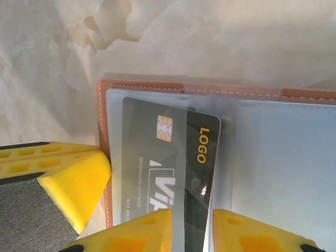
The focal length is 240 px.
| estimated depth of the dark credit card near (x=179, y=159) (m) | 0.105 |
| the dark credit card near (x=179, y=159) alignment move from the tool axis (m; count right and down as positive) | -0.006, -0.016 |
